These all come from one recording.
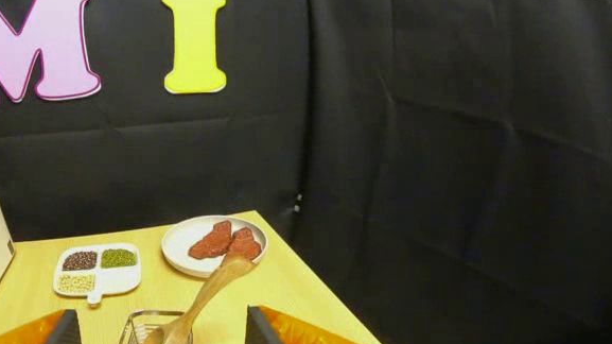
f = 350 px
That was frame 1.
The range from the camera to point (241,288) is 51 cm.
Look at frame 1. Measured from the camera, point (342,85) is 92 cm away.
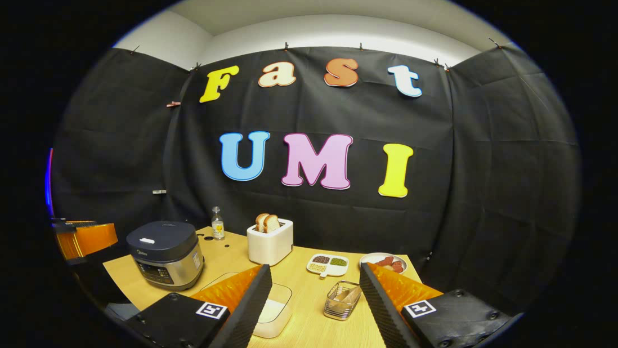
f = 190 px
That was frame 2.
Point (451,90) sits 75 cm from the camera.
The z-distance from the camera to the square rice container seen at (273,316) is 30 cm.
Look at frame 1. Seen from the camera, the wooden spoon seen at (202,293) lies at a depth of 31 cm.
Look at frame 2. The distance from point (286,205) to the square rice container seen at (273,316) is 65 cm.
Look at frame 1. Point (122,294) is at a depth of 44 cm.
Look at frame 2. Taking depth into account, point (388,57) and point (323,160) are 89 cm apart.
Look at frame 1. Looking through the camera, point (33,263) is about 45 cm away.
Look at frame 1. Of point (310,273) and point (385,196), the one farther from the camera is point (385,196).
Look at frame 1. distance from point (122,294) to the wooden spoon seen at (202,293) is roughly 24 cm
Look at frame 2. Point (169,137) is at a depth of 95 cm.
